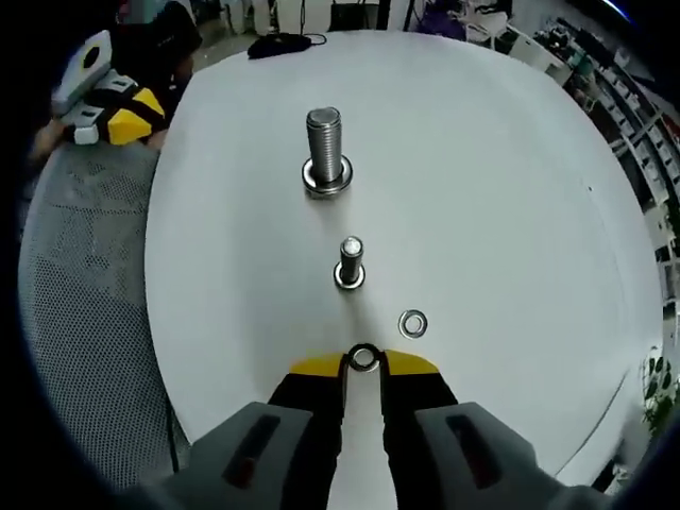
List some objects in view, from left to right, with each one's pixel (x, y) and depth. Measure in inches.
- silver metal bolt: [326, 172], 5.5 in
- silver metal bolt: [349, 274], 4.8 in

